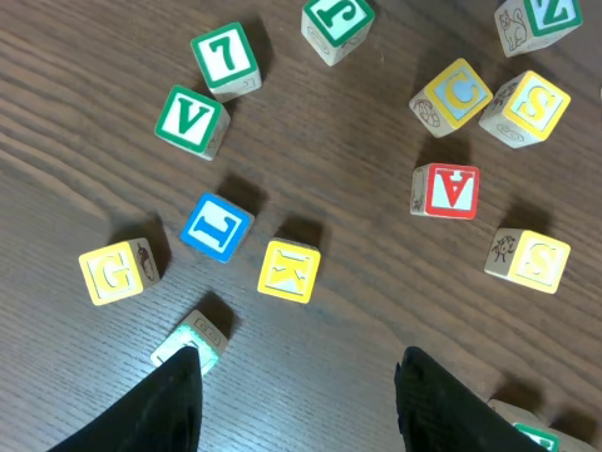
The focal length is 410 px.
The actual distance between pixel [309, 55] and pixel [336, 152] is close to 6 cm.
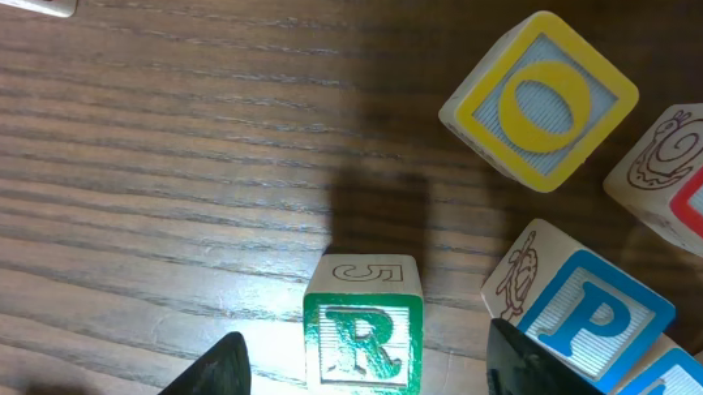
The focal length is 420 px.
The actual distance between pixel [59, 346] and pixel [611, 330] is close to 18 cm.
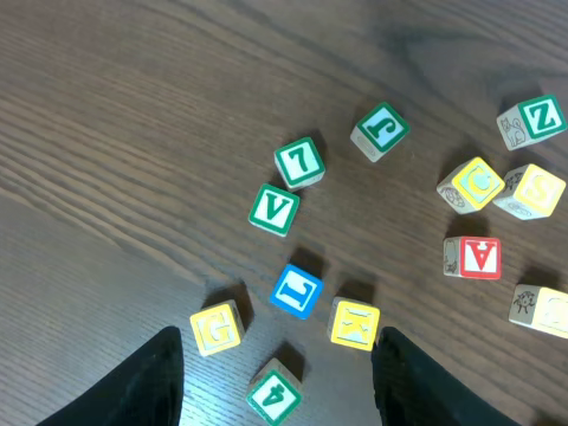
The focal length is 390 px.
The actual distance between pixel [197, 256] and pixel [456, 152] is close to 23 cm.
